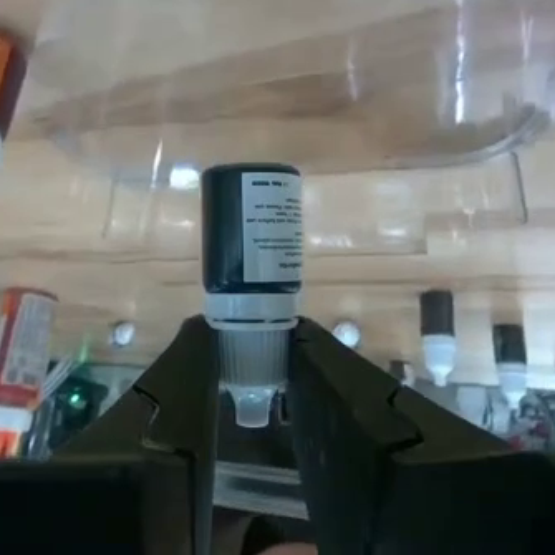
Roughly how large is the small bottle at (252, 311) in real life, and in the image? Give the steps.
True size ≈ 4.7 cm
Edges: (250, 164), (255, 426)
Size in pixels = √((255 − 250)² + (426 − 164)²) = 262 px
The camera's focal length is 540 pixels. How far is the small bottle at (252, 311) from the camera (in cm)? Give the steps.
Depth = focal length × true size / size in pixels = 540 × 4.7 / 262 = 9.7 cm
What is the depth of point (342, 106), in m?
0.147
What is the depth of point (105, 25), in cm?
12.9
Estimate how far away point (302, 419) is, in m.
0.088
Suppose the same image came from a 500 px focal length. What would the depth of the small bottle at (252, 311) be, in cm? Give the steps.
Depth = focal length × true size / size in pixels = 500 × 4.7 / 262 = 9.0 cm
